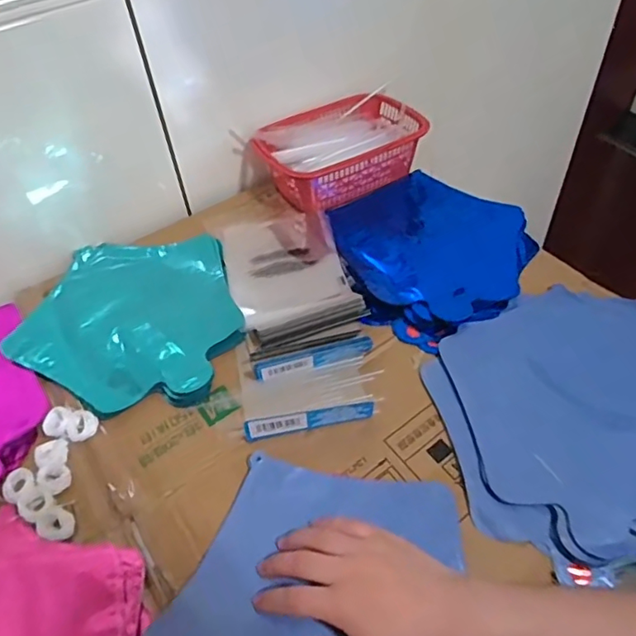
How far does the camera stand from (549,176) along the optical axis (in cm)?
123.8

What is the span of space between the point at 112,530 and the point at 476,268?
43.2cm

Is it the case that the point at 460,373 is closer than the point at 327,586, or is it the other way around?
the point at 327,586

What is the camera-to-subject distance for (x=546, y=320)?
1.813 feet

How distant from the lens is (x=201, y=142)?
0.690 metres

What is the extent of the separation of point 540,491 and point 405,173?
1.417 ft

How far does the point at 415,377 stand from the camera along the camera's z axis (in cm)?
53.0

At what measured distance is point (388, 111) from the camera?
29.42 inches

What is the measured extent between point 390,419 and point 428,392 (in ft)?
0.153

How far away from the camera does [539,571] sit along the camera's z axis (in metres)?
0.421

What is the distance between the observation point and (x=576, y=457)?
47.4 centimetres

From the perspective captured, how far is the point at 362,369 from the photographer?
1.748 ft

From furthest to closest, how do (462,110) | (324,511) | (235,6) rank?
(462,110), (235,6), (324,511)

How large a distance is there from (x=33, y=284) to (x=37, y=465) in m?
0.266

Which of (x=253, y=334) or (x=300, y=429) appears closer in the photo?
(x=300, y=429)

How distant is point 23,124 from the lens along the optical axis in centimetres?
60.5

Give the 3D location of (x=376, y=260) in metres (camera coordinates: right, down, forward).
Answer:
(0.068, -0.068, 0.624)

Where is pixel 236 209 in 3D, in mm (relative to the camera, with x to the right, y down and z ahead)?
(-111, -153, 749)

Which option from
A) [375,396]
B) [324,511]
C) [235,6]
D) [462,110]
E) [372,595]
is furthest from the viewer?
[462,110]

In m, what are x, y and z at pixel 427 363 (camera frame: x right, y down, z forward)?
(0.108, 0.042, 0.538)

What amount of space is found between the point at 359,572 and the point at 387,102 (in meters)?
0.601

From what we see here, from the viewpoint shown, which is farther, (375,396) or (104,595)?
(375,396)

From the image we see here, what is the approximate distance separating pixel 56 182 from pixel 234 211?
22.1 centimetres
